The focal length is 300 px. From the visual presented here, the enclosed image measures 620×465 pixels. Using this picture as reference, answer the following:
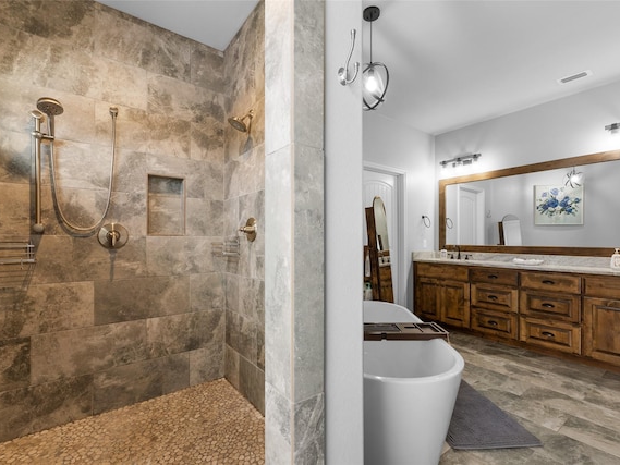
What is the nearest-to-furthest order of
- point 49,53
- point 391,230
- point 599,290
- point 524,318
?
point 49,53, point 599,290, point 524,318, point 391,230

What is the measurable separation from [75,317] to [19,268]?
423 millimetres

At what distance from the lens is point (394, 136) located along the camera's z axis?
384 cm

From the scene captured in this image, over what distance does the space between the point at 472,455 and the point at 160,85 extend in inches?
123

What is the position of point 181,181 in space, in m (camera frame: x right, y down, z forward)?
(-1.01, -0.40, 2.36)

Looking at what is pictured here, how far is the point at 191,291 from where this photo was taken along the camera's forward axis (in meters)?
2.36

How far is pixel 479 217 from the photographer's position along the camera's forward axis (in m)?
3.90

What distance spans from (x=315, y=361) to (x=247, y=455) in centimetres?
117

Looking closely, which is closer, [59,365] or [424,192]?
[59,365]

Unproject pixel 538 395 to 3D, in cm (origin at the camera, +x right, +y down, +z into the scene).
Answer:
(172, 123, 220)

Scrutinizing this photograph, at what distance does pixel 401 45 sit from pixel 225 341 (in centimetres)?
283

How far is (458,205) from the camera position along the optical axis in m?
4.11

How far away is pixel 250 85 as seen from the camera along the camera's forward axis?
2095 mm

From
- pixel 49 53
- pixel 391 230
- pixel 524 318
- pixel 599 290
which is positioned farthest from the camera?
pixel 391 230

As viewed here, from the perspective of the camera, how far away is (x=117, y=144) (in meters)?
2.09

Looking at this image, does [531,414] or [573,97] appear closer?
[531,414]

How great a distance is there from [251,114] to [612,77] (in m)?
3.48

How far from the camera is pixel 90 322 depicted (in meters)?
1.99

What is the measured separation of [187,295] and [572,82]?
4119 mm

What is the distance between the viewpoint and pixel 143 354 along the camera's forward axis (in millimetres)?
2153

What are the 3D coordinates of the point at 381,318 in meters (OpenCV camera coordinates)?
(0.56, 0.67, 2.29)

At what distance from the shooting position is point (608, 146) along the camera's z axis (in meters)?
2.91

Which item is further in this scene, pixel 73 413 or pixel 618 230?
pixel 618 230
